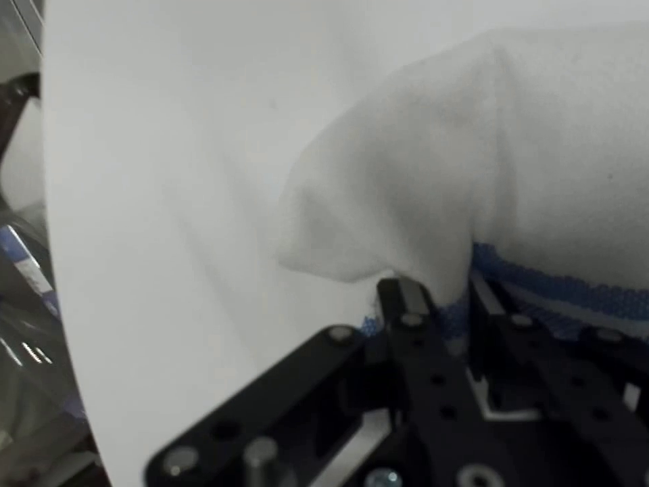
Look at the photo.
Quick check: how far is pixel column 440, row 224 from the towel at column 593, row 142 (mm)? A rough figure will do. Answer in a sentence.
I get 48 millimetres.
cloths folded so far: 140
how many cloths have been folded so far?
140 cloths have been folded so far.
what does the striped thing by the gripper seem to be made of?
soft woven fabric
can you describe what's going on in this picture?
a black gripper is at a white cloth with blue stripes, which lies on a smooth white surface with a curved edge. past that edge on the left there's some blurry clutter, including something clear and shiny.
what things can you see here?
striped cloth, white surface, black gripper, background clutter
